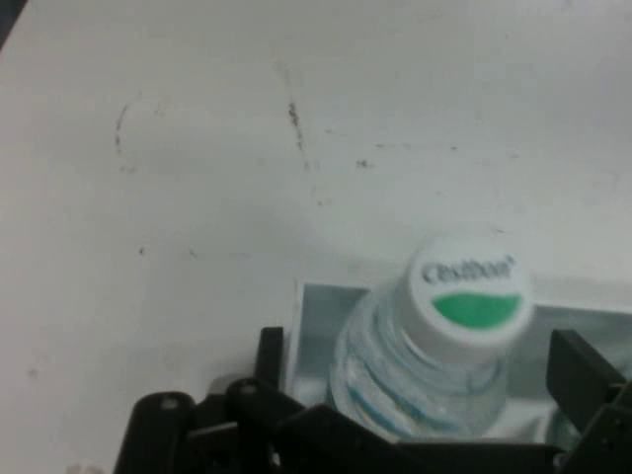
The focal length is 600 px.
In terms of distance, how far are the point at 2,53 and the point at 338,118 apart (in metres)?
0.24

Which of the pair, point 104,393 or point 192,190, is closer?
point 104,393

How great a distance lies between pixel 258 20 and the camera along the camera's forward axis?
0.44 m

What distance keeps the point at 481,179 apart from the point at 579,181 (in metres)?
0.06

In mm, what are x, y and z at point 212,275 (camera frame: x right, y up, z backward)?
(-61, -23, -351)

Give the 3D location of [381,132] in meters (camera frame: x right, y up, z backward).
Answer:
(0.044, 0.070, -0.401)

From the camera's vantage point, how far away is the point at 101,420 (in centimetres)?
31.2

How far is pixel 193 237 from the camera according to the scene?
36.2cm

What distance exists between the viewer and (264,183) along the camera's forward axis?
1.248ft

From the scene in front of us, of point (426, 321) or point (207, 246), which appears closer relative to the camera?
point (426, 321)

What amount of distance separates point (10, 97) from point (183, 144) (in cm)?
12.4

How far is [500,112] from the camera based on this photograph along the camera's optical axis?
0.41 meters

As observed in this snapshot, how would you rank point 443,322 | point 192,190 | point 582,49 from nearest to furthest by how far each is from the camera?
point 443,322 < point 192,190 < point 582,49

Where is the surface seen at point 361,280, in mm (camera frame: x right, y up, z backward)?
(27, -26, -352)

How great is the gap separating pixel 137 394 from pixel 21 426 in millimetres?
59

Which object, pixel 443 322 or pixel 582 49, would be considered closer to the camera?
pixel 443 322

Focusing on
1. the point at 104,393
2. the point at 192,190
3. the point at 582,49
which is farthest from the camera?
the point at 582,49

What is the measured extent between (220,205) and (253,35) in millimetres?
144

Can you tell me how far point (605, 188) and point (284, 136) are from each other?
0.21m

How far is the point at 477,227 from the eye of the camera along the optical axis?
1.213 ft

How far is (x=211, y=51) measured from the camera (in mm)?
429

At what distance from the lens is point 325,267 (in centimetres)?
35.5

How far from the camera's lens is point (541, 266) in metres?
0.36
